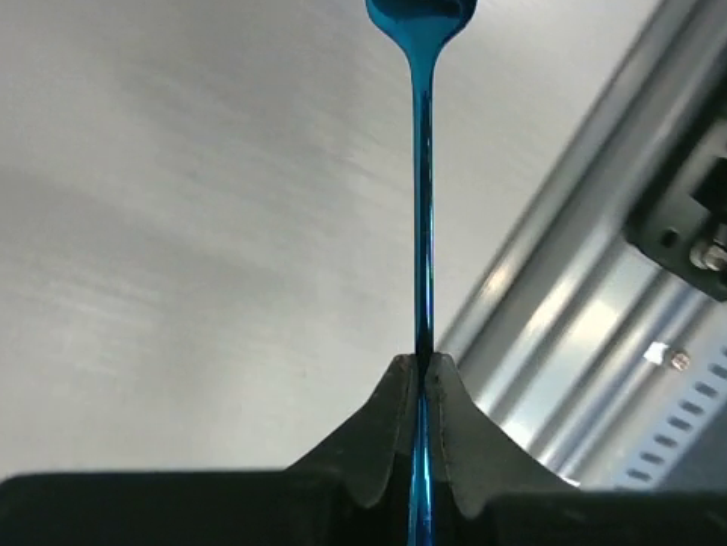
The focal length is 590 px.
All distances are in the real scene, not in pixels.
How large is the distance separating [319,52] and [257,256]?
6.5 cm

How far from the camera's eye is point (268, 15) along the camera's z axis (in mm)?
165

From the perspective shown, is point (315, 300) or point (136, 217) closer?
point (136, 217)

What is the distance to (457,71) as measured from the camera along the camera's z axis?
18.4cm

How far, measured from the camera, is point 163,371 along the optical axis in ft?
0.67

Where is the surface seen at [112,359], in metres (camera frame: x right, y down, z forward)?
(-0.080, 0.028, 0.196)

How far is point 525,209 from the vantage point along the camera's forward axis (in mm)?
210

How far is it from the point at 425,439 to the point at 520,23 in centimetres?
14.2

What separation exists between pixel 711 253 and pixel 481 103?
11.3 centimetres

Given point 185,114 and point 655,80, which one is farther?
point 655,80

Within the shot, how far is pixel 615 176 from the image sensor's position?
21.4 centimetres

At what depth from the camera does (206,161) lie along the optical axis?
178 mm

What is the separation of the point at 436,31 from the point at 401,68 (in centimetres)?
5.8

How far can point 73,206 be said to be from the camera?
17.4cm

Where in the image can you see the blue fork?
(420, 155)

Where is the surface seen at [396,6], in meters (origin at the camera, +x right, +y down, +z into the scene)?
(0.007, -0.054, 0.122)

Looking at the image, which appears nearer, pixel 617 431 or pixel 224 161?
pixel 224 161

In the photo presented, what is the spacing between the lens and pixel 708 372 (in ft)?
0.87
